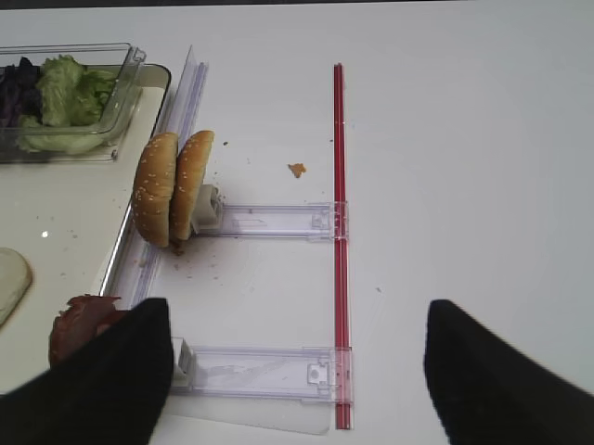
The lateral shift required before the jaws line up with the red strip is 3.5 cm right.
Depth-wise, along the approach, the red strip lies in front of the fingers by 22.0 cm.
